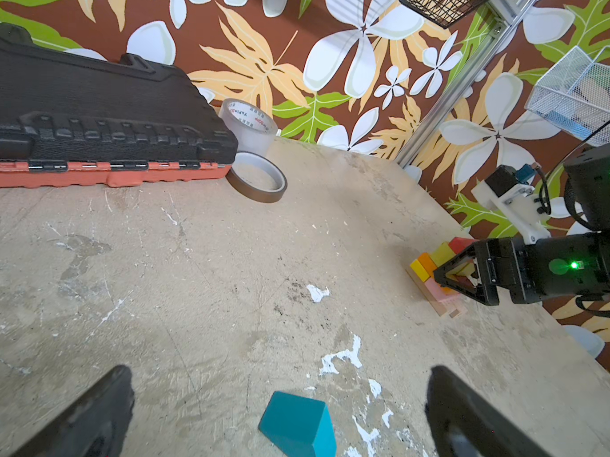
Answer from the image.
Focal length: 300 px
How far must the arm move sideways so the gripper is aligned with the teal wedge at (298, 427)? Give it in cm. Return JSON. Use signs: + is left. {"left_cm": -1.4}
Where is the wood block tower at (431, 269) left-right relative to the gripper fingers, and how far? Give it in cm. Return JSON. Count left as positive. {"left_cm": -21.4}
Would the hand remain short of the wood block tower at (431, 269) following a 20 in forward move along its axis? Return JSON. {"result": false}
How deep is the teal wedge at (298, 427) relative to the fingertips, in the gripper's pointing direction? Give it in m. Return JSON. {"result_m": 0.058}
